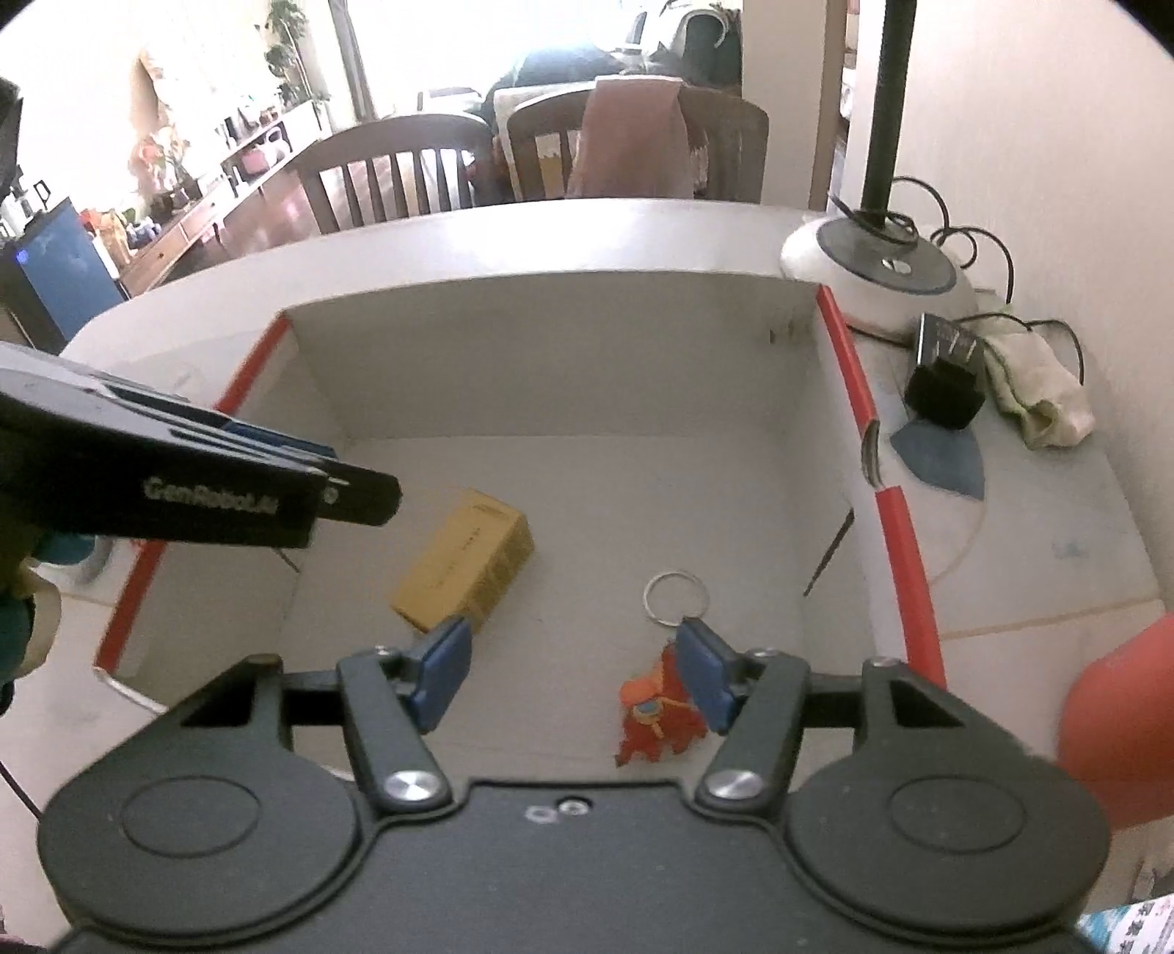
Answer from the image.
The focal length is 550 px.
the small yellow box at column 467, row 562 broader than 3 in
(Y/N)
N.
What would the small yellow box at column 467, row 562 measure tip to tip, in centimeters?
6.8 cm.
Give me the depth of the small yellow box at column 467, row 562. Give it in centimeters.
23.0 cm.
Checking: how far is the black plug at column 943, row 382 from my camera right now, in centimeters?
26.6 cm.
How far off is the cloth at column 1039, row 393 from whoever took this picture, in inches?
11.1 in.
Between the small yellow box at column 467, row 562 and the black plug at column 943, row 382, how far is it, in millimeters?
285 mm.
